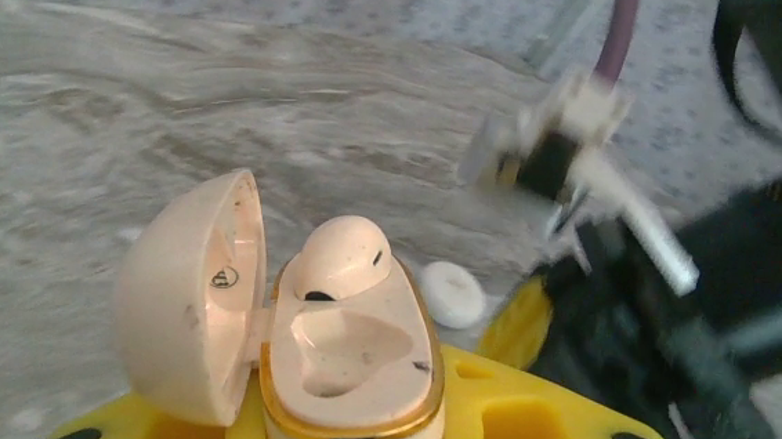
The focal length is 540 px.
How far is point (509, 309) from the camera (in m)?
0.235
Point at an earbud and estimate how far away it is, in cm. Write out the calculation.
Position in the image: (344, 261)
Opposite edges: (299, 258), (391, 258)
Size in pixels = 391 - 299 = 92 px
Physical size ≈ 1.5 cm
Distance = focal length · physical size / size in pixels = 540 · 1.5 / 92 = 8.8 cm
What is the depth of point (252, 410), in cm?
6.5
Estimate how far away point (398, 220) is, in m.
0.432
